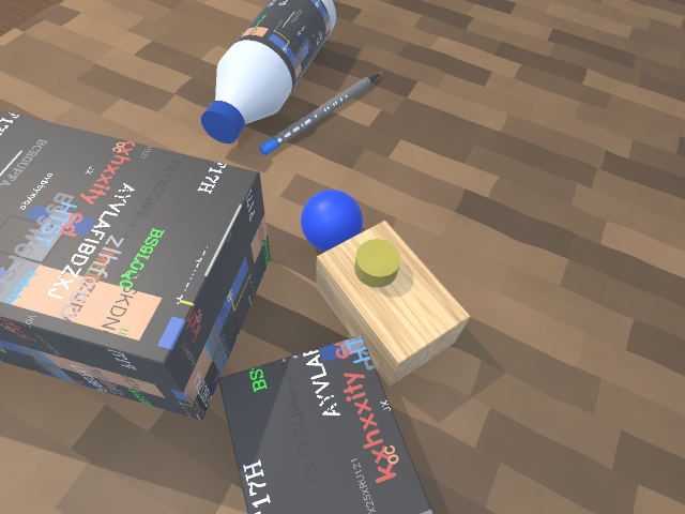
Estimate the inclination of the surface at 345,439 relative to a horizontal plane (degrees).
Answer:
0 degrees
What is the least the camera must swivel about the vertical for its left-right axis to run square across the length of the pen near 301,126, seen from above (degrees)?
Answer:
39 degrees
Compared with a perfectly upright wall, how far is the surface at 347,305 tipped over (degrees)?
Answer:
1 degree
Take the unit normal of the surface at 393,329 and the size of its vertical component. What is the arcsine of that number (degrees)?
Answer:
90 degrees
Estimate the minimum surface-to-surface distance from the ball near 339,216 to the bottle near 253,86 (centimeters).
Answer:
8 centimetres
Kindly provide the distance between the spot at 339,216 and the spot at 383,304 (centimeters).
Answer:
7 centimetres
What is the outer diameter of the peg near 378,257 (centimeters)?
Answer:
3 centimetres
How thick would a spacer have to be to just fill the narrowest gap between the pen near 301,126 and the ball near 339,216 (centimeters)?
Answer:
8 centimetres
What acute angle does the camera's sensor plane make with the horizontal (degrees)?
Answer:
33 degrees
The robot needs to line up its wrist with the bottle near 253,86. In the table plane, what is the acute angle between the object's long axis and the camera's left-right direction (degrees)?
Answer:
70 degrees
